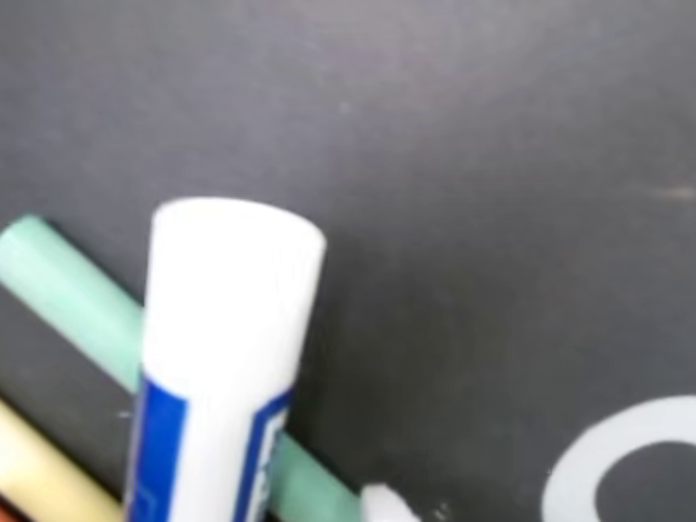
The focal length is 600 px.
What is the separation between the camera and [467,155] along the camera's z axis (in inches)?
3.13

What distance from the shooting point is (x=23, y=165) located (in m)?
0.09

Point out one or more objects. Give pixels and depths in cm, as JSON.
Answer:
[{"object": "marker", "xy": [217, 365], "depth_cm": 6.2}]

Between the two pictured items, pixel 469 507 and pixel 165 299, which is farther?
pixel 469 507

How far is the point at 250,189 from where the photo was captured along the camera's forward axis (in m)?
0.08

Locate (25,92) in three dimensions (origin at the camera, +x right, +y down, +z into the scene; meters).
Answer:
(-0.045, -0.023, 0.081)

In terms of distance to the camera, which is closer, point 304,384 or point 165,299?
point 165,299

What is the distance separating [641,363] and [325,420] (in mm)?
46

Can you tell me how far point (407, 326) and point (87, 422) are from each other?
0.178ft

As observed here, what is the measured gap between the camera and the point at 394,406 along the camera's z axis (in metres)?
0.09

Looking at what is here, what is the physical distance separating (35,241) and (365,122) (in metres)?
0.05

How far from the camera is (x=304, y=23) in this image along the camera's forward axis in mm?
76

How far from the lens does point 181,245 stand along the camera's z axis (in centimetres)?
6.0

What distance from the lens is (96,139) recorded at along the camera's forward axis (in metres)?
0.08

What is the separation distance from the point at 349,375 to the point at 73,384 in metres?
0.04

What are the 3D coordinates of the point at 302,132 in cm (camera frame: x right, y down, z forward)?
(-0.6, -1.7, 8.0)

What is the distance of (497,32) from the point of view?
7.4 cm
